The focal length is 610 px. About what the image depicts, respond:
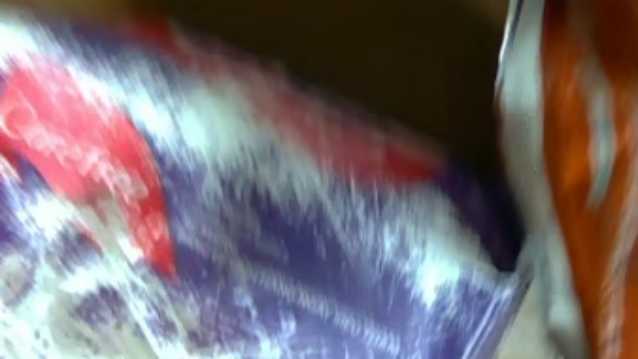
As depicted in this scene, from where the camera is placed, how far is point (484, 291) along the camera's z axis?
0.108 metres

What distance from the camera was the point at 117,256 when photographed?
127mm

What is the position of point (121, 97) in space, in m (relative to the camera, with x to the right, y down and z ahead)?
(-0.039, -0.016, 0.128)

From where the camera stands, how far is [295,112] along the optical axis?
12.5cm

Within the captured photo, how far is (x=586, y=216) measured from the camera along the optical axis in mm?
117

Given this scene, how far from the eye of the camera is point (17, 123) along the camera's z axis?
138 mm

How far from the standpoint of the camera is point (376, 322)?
0.370 ft

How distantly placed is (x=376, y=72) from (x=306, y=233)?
0.062 m

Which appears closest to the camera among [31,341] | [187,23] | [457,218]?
[457,218]

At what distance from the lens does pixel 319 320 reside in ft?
0.383

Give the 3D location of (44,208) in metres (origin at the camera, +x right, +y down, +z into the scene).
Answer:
(-0.056, 0.006, 0.134)

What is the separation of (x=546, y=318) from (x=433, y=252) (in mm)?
41

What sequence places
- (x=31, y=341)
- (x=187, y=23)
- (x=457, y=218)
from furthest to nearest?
(x=187, y=23) → (x=31, y=341) → (x=457, y=218)

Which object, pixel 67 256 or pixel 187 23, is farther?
pixel 187 23

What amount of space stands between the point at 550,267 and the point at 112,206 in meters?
0.091

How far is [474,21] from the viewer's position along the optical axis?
0.150m

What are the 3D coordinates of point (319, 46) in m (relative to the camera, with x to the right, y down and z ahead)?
(0.001, -0.036, 0.167)

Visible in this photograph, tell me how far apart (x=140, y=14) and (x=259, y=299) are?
0.107m

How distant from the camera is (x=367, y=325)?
0.373ft

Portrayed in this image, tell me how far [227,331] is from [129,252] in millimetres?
25

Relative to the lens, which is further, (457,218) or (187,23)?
(187,23)

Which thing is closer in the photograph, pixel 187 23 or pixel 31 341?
pixel 31 341

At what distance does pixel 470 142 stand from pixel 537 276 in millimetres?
40
